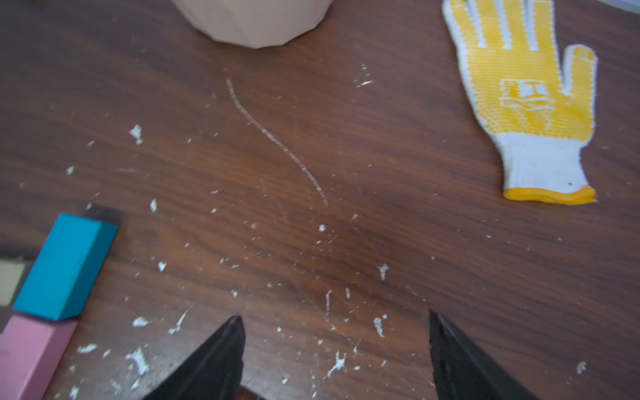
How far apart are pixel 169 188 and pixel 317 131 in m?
0.125

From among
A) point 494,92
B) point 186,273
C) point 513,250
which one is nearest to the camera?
point 186,273

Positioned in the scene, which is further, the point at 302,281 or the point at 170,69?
the point at 170,69

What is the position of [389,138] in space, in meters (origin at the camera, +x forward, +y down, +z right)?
(0.194, -0.051, 0.052)

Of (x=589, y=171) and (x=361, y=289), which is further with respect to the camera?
(x=589, y=171)

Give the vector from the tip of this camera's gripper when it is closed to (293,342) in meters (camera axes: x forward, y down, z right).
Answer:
(0.063, 0.042, -0.026)

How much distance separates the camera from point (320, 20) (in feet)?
0.680

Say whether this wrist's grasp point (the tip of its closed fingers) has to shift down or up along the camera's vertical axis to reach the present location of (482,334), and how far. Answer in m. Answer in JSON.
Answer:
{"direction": "down", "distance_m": 0.043}

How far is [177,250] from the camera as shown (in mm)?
164

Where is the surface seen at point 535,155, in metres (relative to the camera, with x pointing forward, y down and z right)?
(0.190, -0.036, 0.174)

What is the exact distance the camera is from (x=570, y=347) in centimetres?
17.1

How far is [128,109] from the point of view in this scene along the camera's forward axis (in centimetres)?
18.3

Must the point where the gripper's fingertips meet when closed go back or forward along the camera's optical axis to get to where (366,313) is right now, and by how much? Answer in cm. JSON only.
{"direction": "forward", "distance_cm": 7.0}

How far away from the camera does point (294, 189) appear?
7.06 inches

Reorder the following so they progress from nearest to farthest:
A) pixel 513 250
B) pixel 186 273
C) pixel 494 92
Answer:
pixel 186 273
pixel 513 250
pixel 494 92

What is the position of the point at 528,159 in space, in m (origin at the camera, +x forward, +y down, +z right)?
(0.189, -0.033, 0.167)

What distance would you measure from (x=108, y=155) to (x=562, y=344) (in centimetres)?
37.8

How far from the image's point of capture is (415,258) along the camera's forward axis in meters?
0.176

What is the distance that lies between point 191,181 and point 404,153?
17.5 centimetres

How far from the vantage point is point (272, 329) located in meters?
0.159

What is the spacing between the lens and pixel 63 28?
7.66 inches

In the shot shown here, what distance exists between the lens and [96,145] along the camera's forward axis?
0.577 feet

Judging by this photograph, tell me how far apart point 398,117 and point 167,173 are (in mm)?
196

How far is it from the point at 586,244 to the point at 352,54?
254 mm

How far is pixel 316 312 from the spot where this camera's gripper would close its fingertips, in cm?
7.3

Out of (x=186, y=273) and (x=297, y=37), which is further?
(x=297, y=37)

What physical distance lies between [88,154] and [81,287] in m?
0.095
